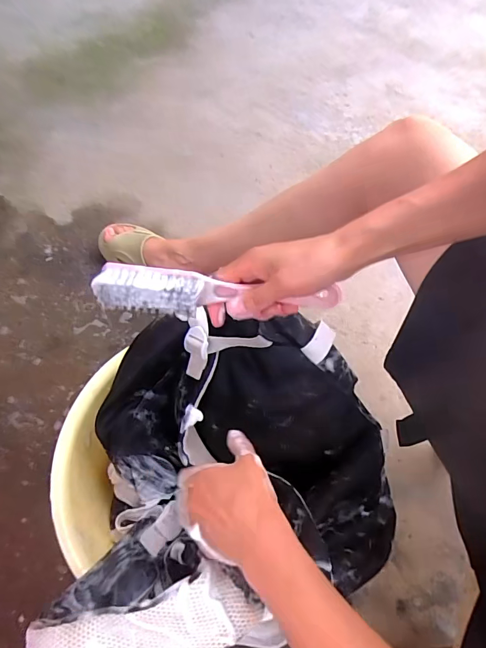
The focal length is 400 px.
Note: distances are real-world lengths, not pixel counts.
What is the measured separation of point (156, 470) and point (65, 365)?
0.923 feet

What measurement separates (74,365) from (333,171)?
491 mm

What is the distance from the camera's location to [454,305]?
0.387 m

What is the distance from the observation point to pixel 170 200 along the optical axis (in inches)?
33.32

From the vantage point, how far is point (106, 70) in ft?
3.422

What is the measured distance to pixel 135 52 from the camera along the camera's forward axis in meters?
1.145

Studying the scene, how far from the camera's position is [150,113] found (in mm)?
977

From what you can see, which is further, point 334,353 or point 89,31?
point 89,31

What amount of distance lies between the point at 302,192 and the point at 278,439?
287 mm

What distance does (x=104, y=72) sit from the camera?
1045 millimetres

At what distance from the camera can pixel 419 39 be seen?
108.8cm

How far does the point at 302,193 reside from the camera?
453 millimetres

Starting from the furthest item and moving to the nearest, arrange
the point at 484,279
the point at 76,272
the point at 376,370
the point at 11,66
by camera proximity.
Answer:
the point at 11,66
the point at 76,272
the point at 376,370
the point at 484,279

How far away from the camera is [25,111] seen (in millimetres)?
961

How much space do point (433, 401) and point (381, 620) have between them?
1.021 ft

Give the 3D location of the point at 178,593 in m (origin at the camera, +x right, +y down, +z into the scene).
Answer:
(-0.049, 0.205, 0.303)

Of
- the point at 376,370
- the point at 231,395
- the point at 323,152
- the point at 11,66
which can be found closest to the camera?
the point at 231,395

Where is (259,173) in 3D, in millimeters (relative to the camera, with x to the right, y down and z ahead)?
(34, -320, 850)

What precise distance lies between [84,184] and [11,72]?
51.1 centimetres

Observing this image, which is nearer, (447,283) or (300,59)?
(447,283)

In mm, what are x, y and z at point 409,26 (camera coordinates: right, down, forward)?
(460, -821, 1102)

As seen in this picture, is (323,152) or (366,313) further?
(323,152)

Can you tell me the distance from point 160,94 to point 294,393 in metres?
0.928
